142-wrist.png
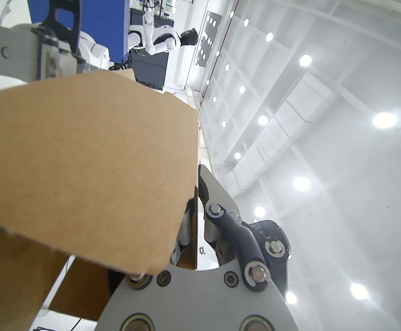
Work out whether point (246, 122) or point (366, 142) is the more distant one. point (246, 122)
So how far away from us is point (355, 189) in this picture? approximately 3.04 m
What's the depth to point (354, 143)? approximately 3.15 m
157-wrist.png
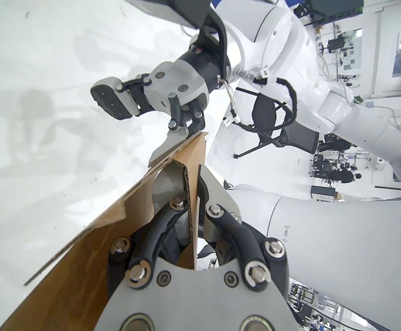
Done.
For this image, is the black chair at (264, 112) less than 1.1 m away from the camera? no
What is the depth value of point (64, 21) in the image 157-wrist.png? approximately 0.22 m
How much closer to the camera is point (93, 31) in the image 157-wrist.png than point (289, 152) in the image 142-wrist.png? 4.13 m
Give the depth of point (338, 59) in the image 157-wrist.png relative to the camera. approximately 4.95 m
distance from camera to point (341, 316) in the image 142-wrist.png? approximately 2.79 m
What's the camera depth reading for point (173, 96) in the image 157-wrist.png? approximately 0.16 m
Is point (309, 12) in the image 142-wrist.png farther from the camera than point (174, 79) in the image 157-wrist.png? yes
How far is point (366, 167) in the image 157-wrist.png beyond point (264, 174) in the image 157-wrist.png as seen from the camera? approximately 2.08 m
